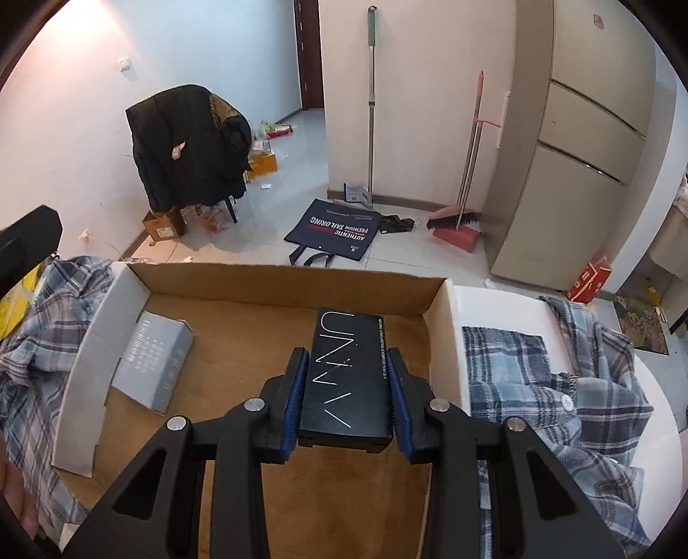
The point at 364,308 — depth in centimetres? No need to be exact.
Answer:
About 17 cm
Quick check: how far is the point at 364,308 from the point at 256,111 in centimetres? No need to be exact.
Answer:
About 317 cm
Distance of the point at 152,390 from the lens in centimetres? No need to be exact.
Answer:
About 12 cm
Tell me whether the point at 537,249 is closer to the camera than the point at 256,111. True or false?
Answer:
True
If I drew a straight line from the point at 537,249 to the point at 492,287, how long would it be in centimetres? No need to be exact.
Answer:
About 29 cm
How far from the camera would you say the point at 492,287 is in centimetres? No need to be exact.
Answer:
About 111 cm
